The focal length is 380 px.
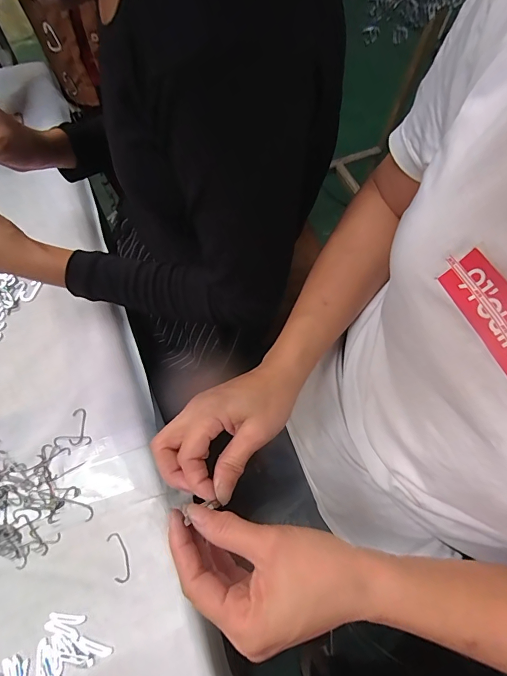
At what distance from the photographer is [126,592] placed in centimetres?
39.1

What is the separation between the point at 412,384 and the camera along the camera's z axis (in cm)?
25.2

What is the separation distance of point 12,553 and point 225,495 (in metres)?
0.291

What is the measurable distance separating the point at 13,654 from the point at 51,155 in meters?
0.528

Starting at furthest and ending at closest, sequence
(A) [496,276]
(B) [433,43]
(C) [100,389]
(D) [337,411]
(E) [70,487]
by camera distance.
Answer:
(B) [433,43] > (C) [100,389] > (E) [70,487] > (D) [337,411] > (A) [496,276]

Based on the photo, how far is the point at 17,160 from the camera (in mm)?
407

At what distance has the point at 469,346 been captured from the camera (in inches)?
7.61

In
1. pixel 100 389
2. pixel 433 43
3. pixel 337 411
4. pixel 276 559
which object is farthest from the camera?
pixel 433 43

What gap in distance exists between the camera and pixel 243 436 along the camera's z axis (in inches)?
10.92

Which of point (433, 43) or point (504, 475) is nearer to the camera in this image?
point (504, 475)

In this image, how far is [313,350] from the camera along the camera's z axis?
0.314 meters

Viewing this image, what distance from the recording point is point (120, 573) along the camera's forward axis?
0.397m

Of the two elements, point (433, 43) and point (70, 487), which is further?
point (433, 43)

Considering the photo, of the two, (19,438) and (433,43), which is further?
(433,43)

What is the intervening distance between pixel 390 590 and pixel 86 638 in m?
0.331

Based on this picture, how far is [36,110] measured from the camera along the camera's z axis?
26.44 inches

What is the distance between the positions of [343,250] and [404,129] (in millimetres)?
102

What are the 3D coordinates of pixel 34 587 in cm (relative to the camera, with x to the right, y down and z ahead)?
(-22.6, 25.7, 39.1)

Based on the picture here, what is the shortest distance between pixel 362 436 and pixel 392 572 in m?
0.128

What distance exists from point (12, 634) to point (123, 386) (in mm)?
266

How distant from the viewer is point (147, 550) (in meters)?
0.404

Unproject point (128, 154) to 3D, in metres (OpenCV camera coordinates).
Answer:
(-0.106, -0.155, 0.321)

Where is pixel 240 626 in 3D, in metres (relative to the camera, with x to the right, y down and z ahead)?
(-0.007, 0.152, 0.199)
